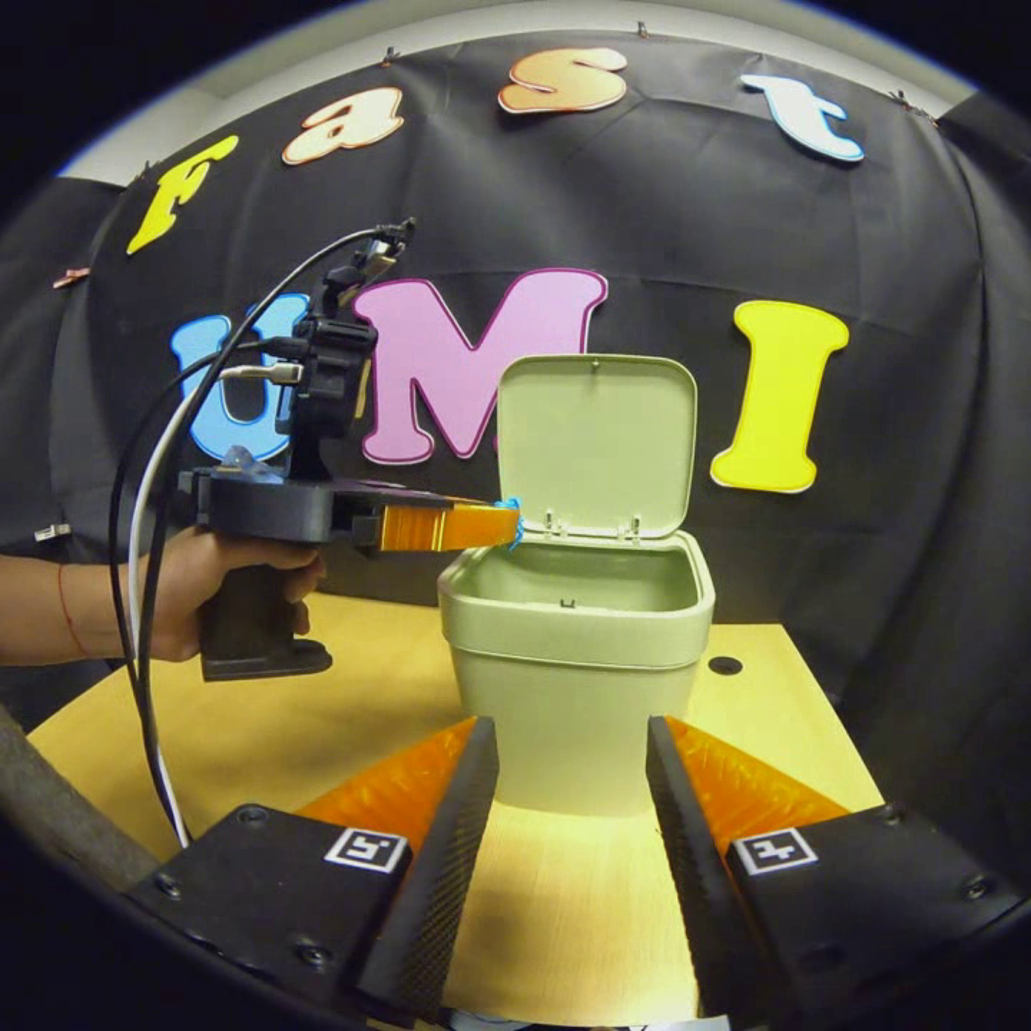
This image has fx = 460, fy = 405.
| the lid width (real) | 19.7 centimeters |
